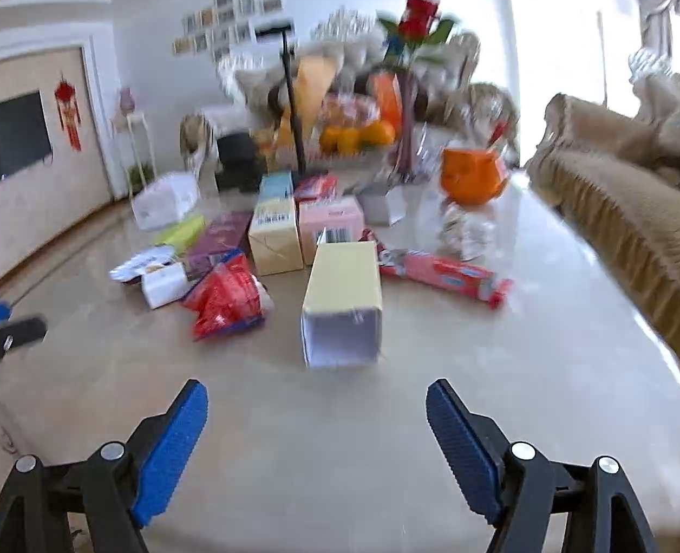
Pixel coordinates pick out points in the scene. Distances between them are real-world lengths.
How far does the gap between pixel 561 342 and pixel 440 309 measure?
4.01 inches

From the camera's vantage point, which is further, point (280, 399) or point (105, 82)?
point (105, 82)

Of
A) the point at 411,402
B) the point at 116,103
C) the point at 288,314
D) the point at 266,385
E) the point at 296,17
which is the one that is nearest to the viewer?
the point at 411,402

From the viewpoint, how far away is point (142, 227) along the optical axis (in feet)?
1.687

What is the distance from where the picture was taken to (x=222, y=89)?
1874mm

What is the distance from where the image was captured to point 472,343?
217mm

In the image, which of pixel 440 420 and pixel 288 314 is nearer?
pixel 440 420

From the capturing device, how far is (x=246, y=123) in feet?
5.767

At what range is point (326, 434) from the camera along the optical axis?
0.546ft

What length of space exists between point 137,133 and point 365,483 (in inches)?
153.39

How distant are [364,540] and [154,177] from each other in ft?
12.787

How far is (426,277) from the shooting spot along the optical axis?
0.912 ft

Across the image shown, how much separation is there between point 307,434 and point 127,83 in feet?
13.261

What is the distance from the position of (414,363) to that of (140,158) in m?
3.857

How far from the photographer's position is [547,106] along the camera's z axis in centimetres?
114.8

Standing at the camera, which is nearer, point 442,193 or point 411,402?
point 411,402

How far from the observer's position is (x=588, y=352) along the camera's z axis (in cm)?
18.9

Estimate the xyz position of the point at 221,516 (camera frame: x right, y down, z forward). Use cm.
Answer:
(-5.7, 11.7, 12.3)

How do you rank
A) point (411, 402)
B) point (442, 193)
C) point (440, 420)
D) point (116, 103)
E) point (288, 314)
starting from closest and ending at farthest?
point (440, 420), point (411, 402), point (288, 314), point (442, 193), point (116, 103)

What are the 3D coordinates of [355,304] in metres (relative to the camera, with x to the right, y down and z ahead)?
(0.009, 0.016, 0.186)

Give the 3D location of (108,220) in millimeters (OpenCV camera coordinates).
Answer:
(-2303, -603, 2699)

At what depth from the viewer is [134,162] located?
3.002 metres

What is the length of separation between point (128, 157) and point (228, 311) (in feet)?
12.325
